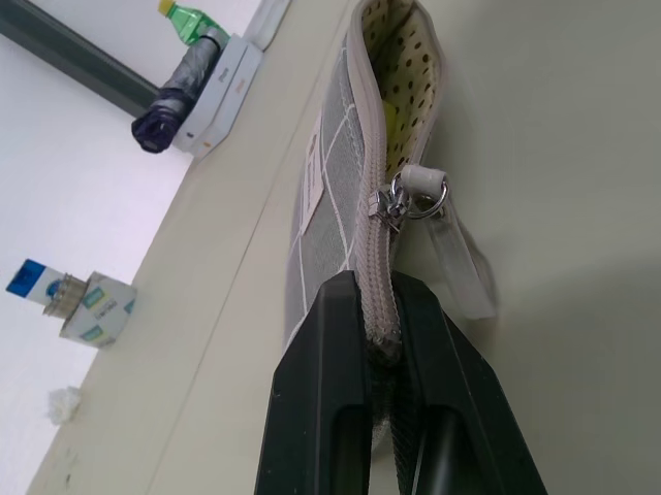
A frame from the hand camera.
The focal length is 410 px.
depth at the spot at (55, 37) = 79.9 cm.
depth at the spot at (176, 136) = 57.5 cm.
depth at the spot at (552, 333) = 9.9 cm.
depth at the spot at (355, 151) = 10.9 cm.
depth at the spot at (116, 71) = 86.5 cm.
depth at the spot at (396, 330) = 7.0 cm.
